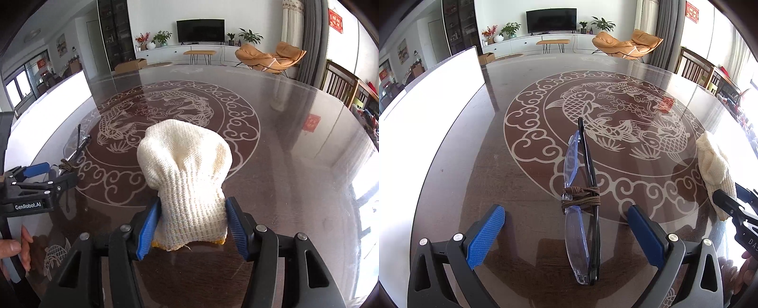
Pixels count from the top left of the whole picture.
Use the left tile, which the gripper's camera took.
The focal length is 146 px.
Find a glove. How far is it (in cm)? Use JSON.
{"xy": [187, 180], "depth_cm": 11.1}
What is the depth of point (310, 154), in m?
0.164
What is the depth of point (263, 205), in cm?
12.7
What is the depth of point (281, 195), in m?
0.131
